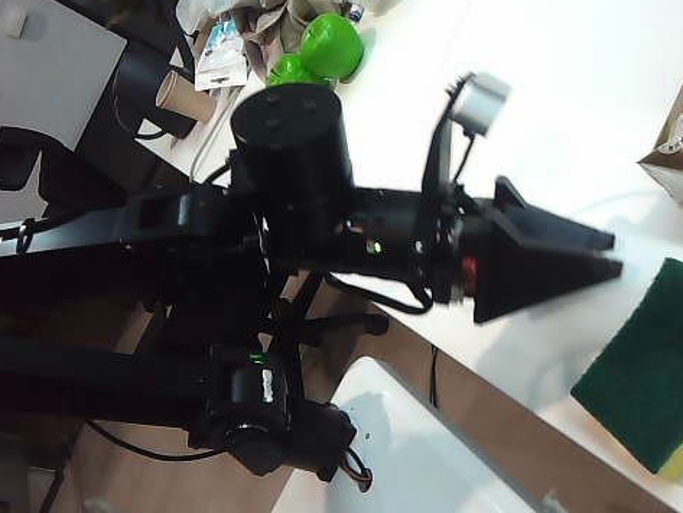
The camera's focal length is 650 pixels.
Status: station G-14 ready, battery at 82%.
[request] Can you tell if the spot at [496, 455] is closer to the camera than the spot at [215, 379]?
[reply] no
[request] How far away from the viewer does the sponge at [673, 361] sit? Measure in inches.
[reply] about 14 inches
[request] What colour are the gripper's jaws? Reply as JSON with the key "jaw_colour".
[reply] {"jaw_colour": "black"}
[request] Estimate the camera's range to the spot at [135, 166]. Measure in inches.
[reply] about 143 inches
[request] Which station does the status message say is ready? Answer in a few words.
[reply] Station G-14
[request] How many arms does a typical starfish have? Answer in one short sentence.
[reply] A typical starfish has five arms.
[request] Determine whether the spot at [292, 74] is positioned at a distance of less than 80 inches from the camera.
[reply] yes
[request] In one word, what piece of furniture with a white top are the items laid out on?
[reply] Table
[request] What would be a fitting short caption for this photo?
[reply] Robot arm reaching towards a sponge
